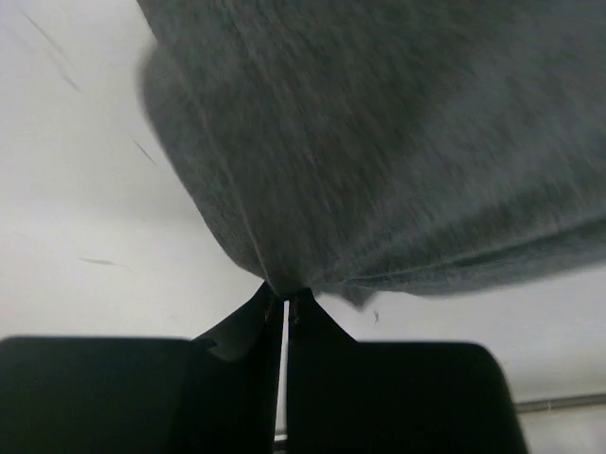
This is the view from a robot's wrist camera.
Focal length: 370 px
how far away is the surface at x=187, y=312 from the camera in this shot

204mm

Find the depth of the surface at x=133, y=253.

170mm

Report the depth value at the surface at x=468, y=211.

143mm

Is the distance from the camera to the surface at x=334, y=300 smaller than the distance from the camera to the surface at x=370, y=165? Reply YES or NO.

NO

I'm trying to figure out if the surface at x=308, y=146 or the surface at x=346, y=321 is closer to the camera. Which?

the surface at x=308, y=146

Taking depth into account, what's the distance between the surface at x=187, y=312 and the surface at x=133, y=253?

51mm

